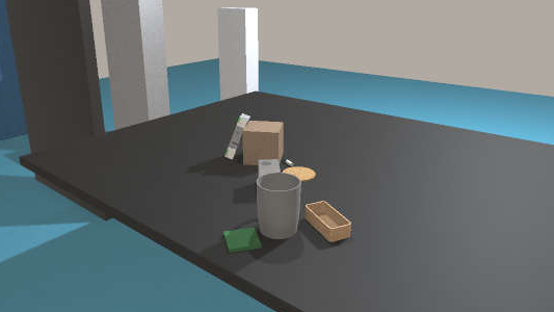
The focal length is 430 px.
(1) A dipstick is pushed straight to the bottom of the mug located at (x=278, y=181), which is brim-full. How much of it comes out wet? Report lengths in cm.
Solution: About 11 centimeters
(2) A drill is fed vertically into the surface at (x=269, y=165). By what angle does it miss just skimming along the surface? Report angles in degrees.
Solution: About 87°
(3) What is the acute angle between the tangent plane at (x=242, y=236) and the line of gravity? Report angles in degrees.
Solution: About 90°
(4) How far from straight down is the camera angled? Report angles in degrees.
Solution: About 68°
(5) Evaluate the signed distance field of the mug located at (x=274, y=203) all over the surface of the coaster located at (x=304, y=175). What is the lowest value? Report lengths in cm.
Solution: About 17 centimeters
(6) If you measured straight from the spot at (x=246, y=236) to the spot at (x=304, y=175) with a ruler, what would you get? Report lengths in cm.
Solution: About 34 centimeters
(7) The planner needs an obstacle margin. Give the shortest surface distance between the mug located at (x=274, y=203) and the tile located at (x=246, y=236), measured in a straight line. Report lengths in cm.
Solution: About 1 centimeter
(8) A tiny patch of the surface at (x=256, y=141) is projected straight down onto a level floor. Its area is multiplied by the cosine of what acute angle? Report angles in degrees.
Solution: About 90°
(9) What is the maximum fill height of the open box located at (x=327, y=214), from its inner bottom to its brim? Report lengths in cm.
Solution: About 3 centimeters
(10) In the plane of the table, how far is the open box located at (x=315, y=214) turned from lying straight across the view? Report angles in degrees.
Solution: About 65°
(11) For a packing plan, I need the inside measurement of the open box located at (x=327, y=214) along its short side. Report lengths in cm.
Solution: About 5 centimeters
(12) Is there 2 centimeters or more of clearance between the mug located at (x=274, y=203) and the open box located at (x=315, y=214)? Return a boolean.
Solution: True
